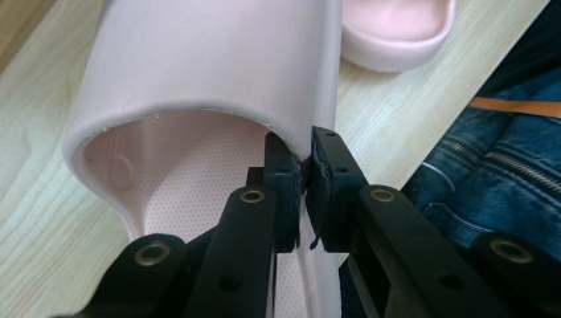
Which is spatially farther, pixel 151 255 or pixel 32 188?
pixel 32 188

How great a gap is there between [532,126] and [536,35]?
9.4 centimetres

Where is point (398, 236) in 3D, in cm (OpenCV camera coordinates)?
(2.6, 1.7, 6.2)

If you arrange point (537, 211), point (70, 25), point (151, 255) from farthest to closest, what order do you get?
point (70, 25), point (537, 211), point (151, 255)

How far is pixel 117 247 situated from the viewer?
22.6 centimetres

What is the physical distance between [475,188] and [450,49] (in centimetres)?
11.4

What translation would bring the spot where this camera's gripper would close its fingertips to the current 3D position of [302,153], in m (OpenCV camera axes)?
(0.003, 0.002, -0.003)

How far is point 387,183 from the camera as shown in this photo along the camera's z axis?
0.23 meters

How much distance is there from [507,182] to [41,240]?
355 millimetres

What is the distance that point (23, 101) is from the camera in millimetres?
216

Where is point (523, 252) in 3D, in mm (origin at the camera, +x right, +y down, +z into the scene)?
(52, 20, 61)

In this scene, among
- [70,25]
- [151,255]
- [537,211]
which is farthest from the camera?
[70,25]

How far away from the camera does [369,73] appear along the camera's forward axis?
229 mm

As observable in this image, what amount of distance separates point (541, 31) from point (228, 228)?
0.32 m

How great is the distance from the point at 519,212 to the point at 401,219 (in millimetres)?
191

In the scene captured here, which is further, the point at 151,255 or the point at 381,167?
the point at 381,167

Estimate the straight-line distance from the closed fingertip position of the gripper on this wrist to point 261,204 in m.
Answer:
0.04

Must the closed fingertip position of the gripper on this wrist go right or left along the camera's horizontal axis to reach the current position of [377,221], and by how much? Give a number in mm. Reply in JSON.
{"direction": "right", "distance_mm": 18}

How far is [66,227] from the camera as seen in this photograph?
0.22m

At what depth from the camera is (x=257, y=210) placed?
73 mm

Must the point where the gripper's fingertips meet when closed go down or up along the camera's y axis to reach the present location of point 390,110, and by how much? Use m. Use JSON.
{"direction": "up", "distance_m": 0.034}

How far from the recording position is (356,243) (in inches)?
3.31

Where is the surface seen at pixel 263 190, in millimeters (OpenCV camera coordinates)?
(-5, 9, 81)

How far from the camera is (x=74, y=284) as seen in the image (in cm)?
22.6

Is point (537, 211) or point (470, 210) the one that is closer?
point (537, 211)

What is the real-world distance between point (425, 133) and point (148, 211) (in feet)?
0.69

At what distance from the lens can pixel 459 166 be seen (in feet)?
0.84
